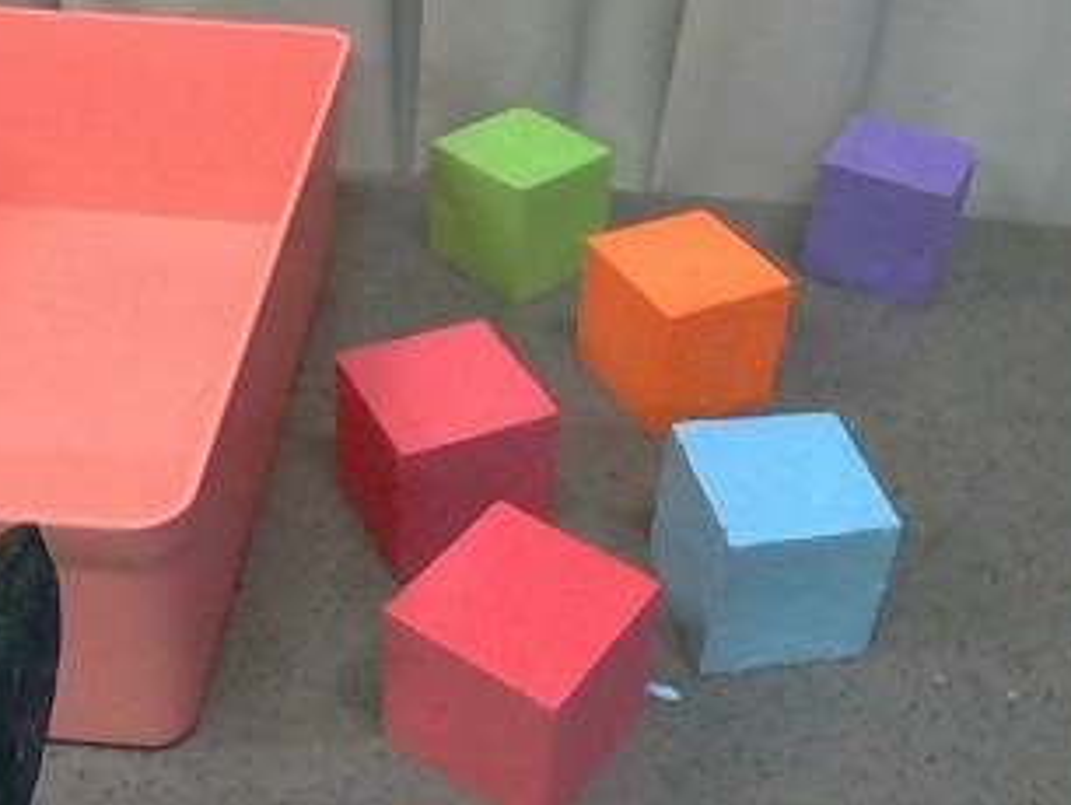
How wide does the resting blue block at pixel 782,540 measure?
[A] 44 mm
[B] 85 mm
B
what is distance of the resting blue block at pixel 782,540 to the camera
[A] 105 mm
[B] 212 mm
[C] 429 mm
C
